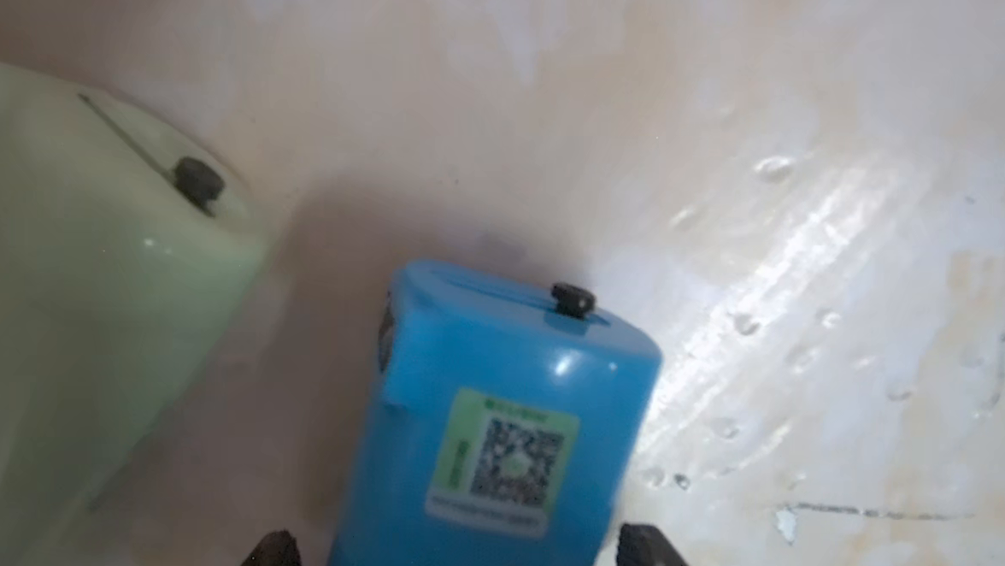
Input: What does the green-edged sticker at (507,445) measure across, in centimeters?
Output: About 1.5 centimeters.
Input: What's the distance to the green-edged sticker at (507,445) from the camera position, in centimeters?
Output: About 6.8 centimeters.
